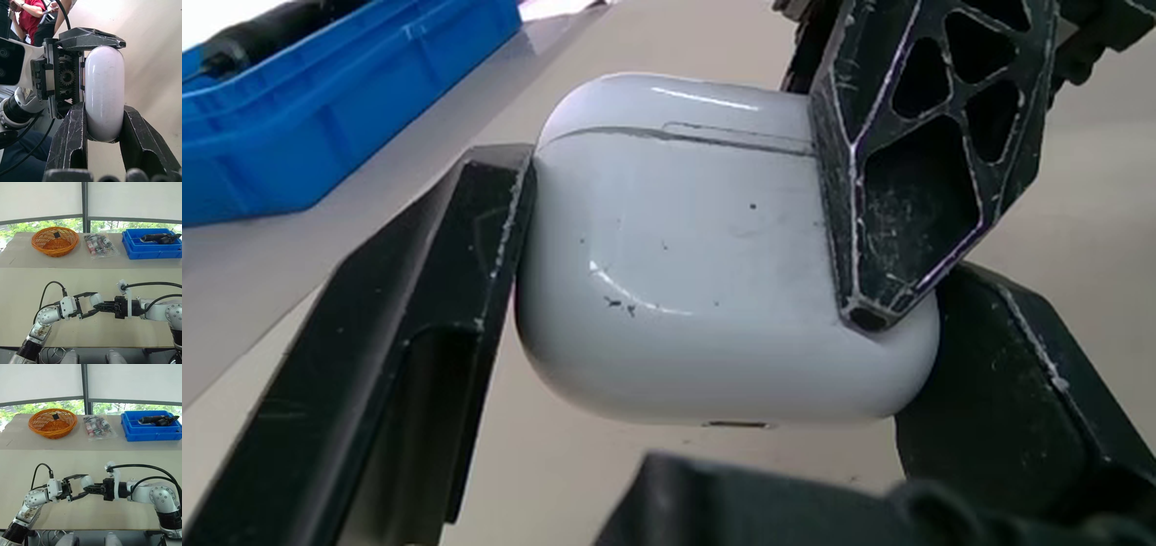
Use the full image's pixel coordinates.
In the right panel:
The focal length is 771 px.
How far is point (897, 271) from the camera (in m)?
0.077
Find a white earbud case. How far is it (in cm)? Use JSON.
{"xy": [684, 297], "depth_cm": 7.6}
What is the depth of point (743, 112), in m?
0.089
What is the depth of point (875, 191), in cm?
8.0
